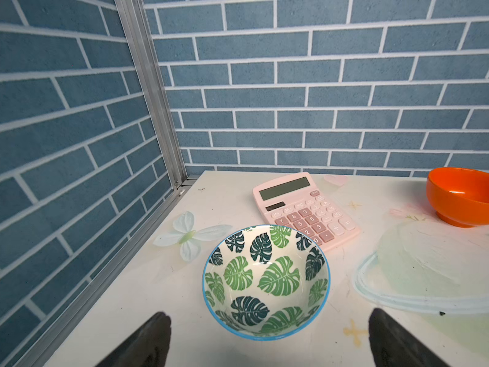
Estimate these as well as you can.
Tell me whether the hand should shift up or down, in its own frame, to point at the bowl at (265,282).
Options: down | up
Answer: down
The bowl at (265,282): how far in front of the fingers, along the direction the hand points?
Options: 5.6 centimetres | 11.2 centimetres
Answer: 11.2 centimetres
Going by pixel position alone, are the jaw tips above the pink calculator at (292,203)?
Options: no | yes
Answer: no
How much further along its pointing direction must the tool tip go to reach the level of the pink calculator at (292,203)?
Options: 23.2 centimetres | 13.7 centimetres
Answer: 23.2 centimetres
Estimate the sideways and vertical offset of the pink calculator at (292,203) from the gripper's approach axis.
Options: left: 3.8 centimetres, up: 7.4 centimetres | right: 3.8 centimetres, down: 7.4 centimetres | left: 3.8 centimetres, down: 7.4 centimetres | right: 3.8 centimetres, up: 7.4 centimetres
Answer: right: 3.8 centimetres, down: 7.4 centimetres
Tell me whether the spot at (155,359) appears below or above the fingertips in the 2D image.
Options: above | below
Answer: below
